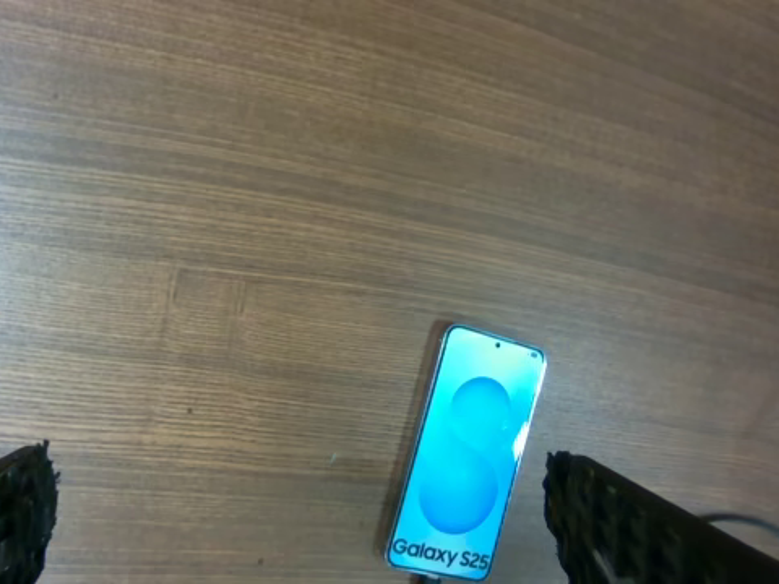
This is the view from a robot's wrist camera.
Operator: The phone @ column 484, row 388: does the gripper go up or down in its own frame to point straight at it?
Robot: down
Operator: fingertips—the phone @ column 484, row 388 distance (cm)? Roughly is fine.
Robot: 25cm
